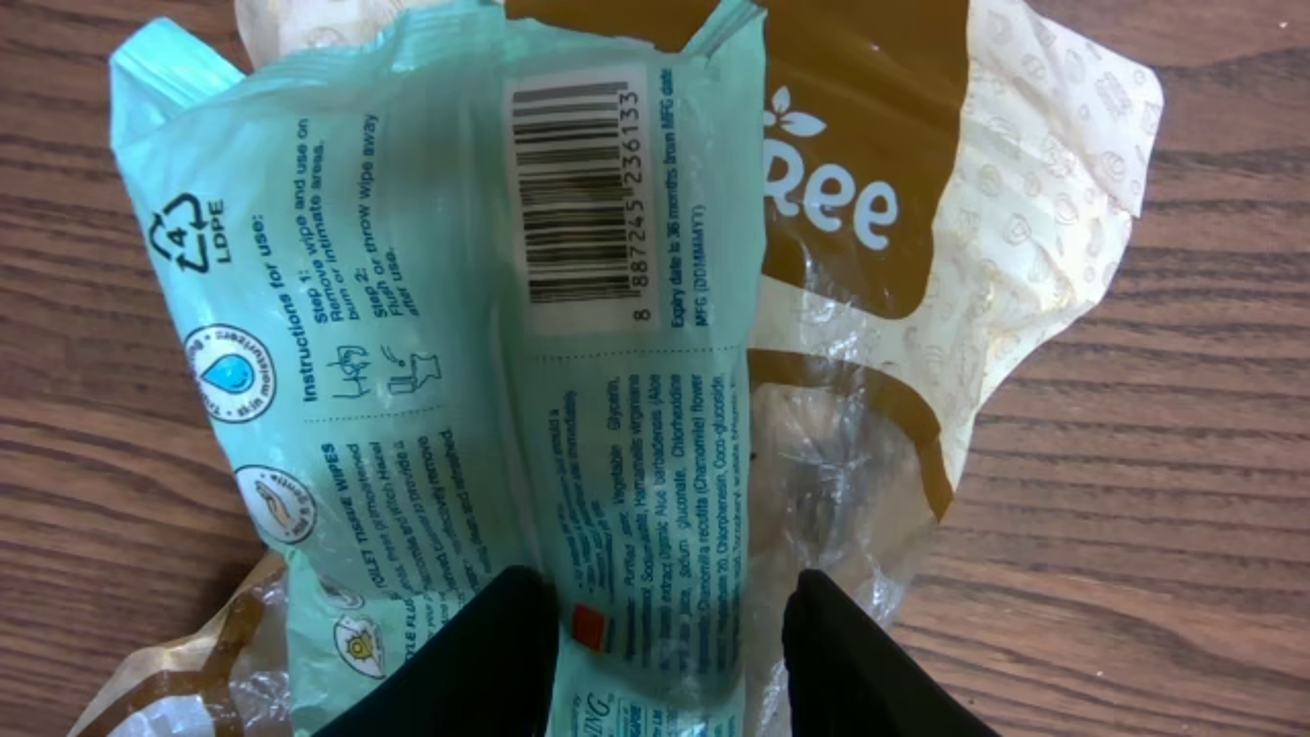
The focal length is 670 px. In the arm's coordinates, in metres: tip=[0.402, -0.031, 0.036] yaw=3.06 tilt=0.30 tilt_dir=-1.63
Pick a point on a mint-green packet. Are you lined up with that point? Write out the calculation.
Mint-green packet: pixel (447, 205)
Going straight down, the gripper lands at: (650, 605)
Error right in the image ≈ -0.024 m
Error up in the image ≈ 0.055 m
Image right, in the arm's axes = (cos(yaw), sin(yaw)) = (cos(3.06), sin(3.06)) = (-0.997, 0.082)
Image up, in the arm's axes = (-sin(yaw), cos(yaw)) = (-0.082, -0.997)
Move = error right × image right + error up × image up = -0.024 × (-0.997, 0.082) + 0.055 × (-0.082, -0.997) = (0.019, -0.057) m
Target = tip + move = (0.402, -0.031) + (0.019, -0.057) = (0.421, -0.088) m
Distance to move = √(0.019² + (-0.057)²) = 0.060 m
Lined up (within 0.02 m)? 0.060 ≥ 0.02, so no
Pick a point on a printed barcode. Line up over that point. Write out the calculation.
Printed barcode: pixel (598, 140)
Going straight down, the gripper lands at: (650, 605)
Error right in the image ≈ -0.005 m
Error up in the image ≈ 0.062 m
Image right, in the arm's axes = (cos(yaw), sin(yaw)) = (cos(3.06), sin(3.06)) = (-0.997, 0.082)
Image up, in the arm's axes = (-sin(yaw), cos(yaw)) = (-0.082, -0.997)
Move = error right × image right + error up × image up = -0.005 × (-0.997, 0.082) + 0.062 × (-0.082, -0.997) = (0.000, -0.062) m
Target = tip + move = (0.402, -0.031) + (0.000, -0.062) = (0.402, -0.093) m
Distance to move = √(0.000² + (-0.062)²) = 0.062 m
Lined up to begin with (within 0.02 m)? 0.062 ≥ 0.02, so no
